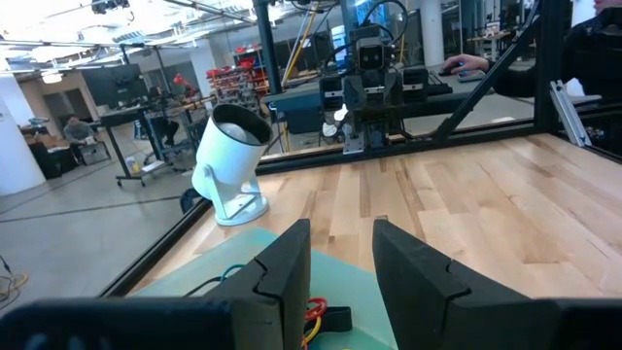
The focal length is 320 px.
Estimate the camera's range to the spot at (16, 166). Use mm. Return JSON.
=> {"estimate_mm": 3926}
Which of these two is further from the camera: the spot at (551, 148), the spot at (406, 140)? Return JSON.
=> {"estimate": "spot at (406, 140)"}
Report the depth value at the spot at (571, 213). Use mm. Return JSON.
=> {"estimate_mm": 394}
